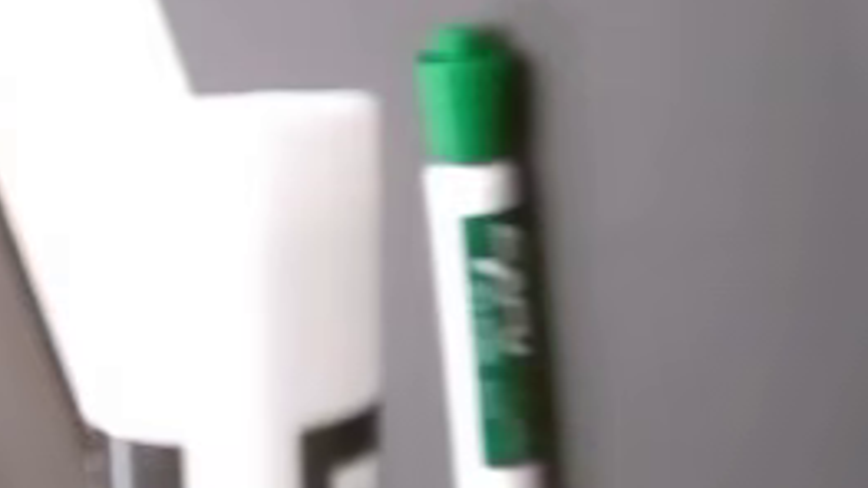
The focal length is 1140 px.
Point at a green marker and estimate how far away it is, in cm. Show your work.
Pixel: (467, 70)
Edge pixels: (438, 286), (534, 279)
Span in the image = sqrt((534 - 438)^2 + (286 - 279)^2) = 96 px
Real span: about 2.1 cm
Distance = focal length * real span / span in the image = 1140 * 2.1 / 96 = 24.9 cm
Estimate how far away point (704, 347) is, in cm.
23.7
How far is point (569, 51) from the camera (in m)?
0.232
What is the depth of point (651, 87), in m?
0.222
